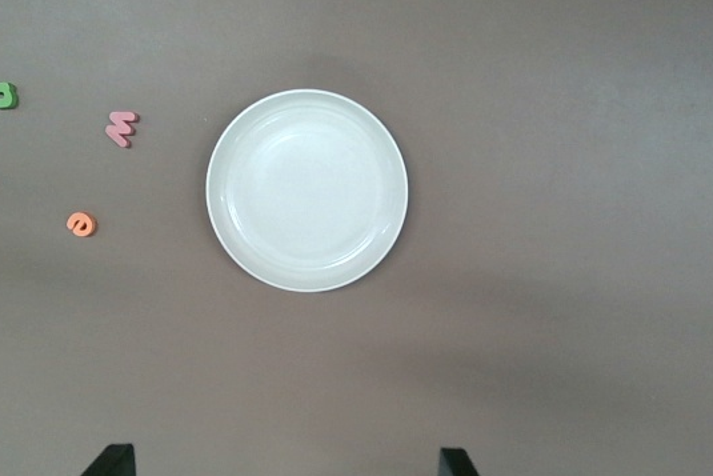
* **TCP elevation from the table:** 15.3 inches
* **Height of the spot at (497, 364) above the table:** 0.0 inches
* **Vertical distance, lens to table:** 20.9 inches
